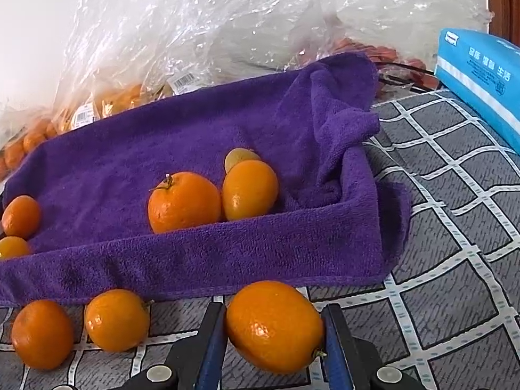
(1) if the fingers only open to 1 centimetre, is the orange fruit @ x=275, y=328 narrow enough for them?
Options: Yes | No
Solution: No
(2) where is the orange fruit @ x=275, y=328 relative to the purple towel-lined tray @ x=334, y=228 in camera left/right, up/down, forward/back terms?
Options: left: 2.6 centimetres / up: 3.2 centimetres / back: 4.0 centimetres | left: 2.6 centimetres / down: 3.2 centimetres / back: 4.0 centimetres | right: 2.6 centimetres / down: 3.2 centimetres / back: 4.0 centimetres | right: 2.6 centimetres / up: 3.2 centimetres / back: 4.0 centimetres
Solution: left: 2.6 centimetres / down: 3.2 centimetres / back: 4.0 centimetres
